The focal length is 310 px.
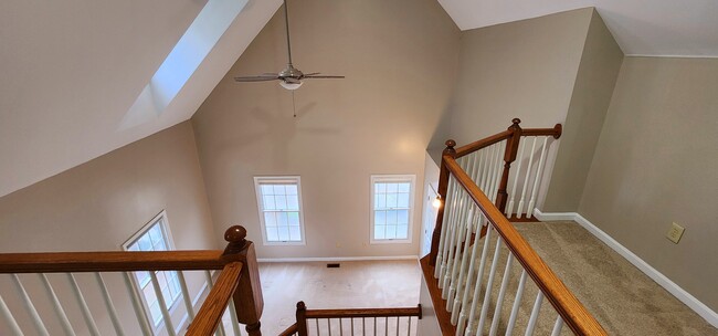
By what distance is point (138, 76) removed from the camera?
2777 millimetres

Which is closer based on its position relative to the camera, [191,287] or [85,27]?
[85,27]

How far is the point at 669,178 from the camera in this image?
2260mm

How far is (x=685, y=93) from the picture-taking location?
2152 mm

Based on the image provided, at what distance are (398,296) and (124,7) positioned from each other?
5.50 meters

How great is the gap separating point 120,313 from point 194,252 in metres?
3.81

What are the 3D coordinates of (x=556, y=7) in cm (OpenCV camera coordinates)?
(177, -144, 274)

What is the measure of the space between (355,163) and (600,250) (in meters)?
3.98

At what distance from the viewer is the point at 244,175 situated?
593cm

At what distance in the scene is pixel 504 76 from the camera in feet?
12.5

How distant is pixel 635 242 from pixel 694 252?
42 centimetres

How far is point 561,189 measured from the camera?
3031 millimetres

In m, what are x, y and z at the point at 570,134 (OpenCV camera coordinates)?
(1.95, -0.31, 2.81)

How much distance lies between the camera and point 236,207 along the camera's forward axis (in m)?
6.17

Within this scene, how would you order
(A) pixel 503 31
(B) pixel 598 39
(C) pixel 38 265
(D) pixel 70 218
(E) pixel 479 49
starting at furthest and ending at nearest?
(E) pixel 479 49
(A) pixel 503 31
(D) pixel 70 218
(B) pixel 598 39
(C) pixel 38 265

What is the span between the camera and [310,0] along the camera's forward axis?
15.9ft

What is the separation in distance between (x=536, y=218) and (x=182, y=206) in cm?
527

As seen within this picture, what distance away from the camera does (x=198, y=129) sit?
5.54 meters

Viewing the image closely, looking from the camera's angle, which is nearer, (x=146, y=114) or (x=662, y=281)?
(x=662, y=281)

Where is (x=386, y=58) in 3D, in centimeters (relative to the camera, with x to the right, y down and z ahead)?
(46, -186, 518)

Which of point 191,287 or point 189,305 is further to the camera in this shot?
point 191,287

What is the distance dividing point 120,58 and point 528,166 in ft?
12.4

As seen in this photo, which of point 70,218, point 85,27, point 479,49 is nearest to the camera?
point 85,27
